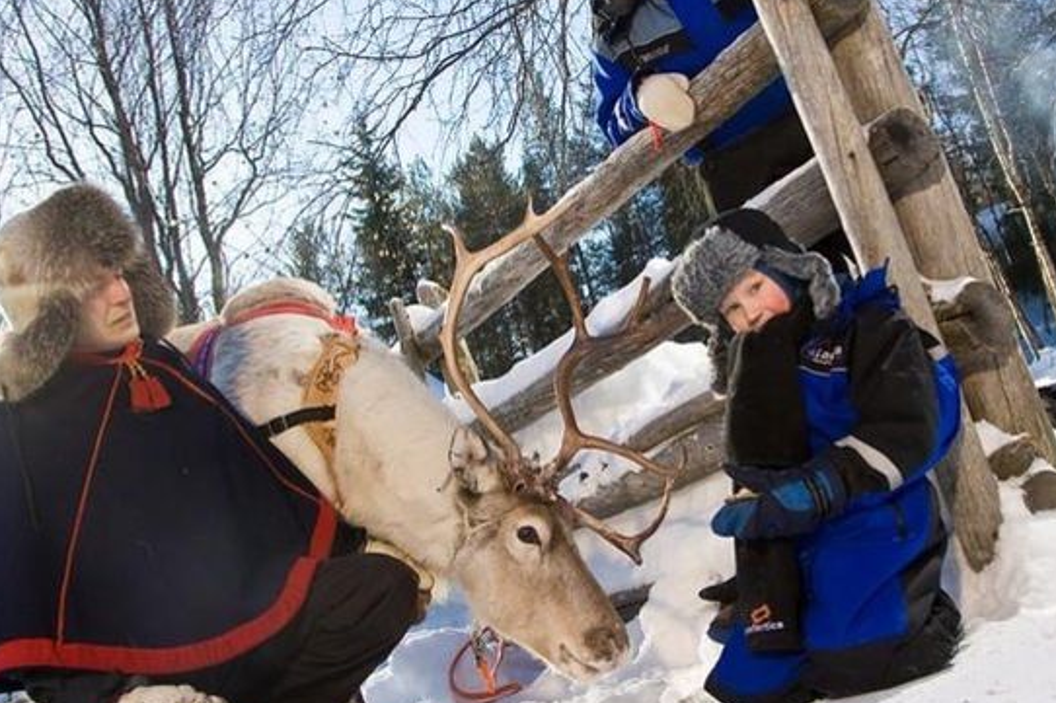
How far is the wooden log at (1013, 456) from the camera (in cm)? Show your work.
Opposite edges: (992, 471), (1036, 447)
Actual size ≈ 14.1 cm
Size in pixels = √((1036 - 992)² + (471 - 447)²) = 50 px
Focal length ≈ 1010 px
Distance from the camera = focal length × actual size / size in pixels = 1010 × 14.1 / 50 = 284.8 cm
